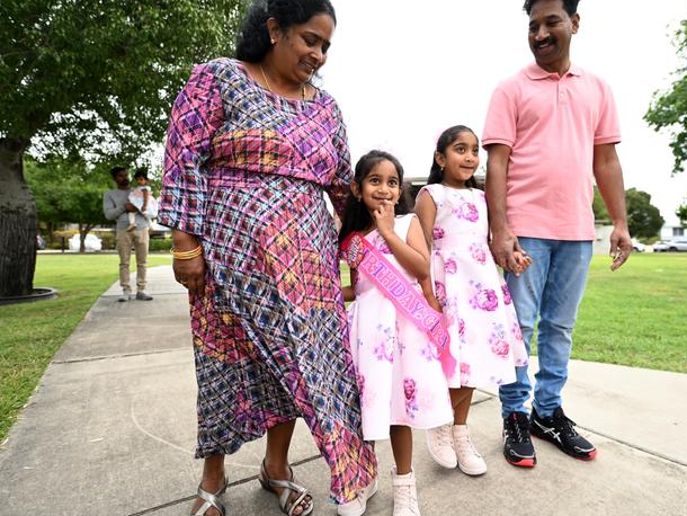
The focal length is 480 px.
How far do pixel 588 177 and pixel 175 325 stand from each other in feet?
14.4

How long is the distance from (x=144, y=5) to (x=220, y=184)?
5098 mm

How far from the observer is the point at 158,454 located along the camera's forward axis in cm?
226

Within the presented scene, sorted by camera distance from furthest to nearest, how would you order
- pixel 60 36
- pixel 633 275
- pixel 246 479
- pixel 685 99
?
pixel 685 99, pixel 633 275, pixel 60 36, pixel 246 479

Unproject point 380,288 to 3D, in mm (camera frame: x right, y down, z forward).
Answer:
(144, 121, 1860)

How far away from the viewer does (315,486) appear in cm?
202

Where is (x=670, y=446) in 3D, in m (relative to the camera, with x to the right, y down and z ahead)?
(1.60, 0.92, 2.30)

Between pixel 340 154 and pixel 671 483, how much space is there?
1948mm

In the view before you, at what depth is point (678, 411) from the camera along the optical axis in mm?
2749

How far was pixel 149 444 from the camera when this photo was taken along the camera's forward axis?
2.36 m

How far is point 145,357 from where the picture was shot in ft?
12.9

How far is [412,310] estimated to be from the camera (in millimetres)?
1844

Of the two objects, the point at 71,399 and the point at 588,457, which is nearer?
the point at 588,457

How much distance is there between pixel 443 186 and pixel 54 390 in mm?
2780

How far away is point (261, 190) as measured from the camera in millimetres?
1663

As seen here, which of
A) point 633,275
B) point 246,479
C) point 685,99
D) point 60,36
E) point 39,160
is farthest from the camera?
point 685,99

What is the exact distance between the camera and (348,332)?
1849 mm

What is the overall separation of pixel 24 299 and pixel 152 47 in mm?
4710

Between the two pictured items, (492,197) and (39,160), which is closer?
(492,197)

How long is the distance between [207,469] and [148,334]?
3.31 metres

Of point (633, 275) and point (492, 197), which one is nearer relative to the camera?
point (492, 197)

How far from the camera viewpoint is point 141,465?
2.15 meters

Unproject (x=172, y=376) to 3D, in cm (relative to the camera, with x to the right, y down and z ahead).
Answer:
(-122, 85, 342)
